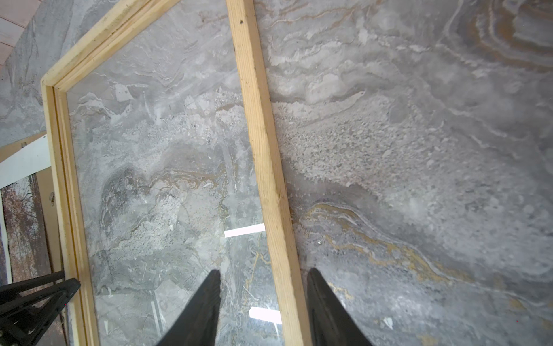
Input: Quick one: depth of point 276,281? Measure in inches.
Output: 5.6 inches
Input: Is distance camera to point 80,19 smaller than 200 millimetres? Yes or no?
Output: No
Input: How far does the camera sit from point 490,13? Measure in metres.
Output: 0.100 metres
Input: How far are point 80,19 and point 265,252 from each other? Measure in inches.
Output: 14.8 inches
